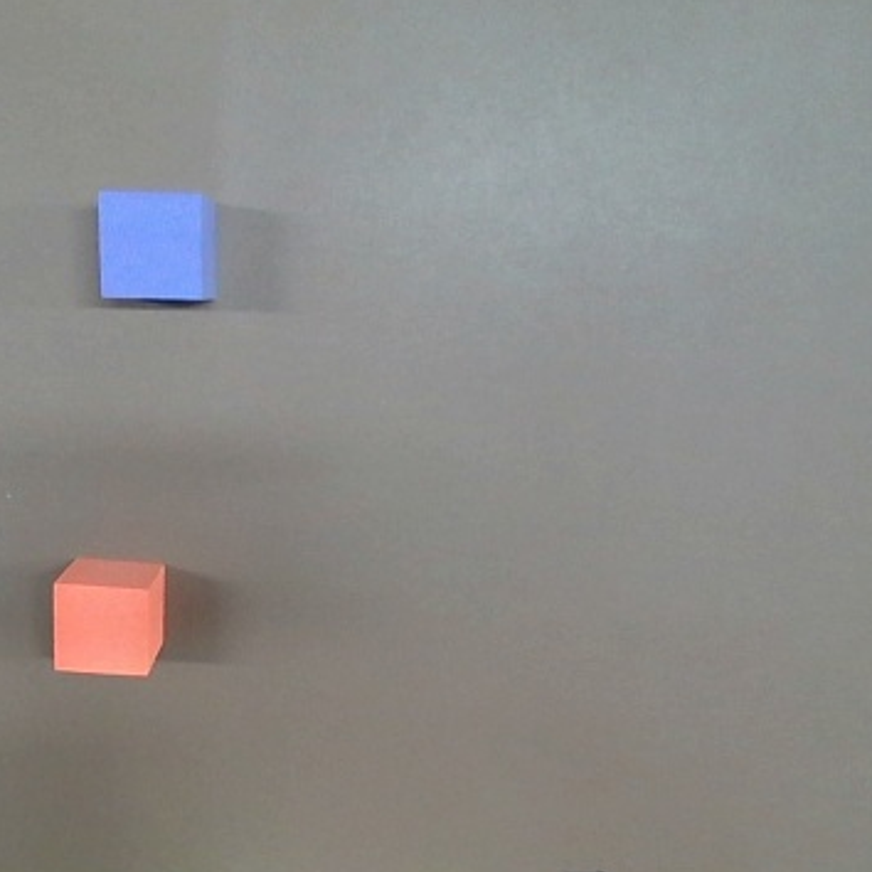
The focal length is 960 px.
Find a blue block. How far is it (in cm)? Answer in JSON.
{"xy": [156, 235], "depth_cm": 55.2}
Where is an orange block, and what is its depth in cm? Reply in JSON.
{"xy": [107, 602], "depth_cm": 61.1}
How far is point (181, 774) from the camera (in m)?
0.714
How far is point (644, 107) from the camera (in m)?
0.583
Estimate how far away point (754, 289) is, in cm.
61.1
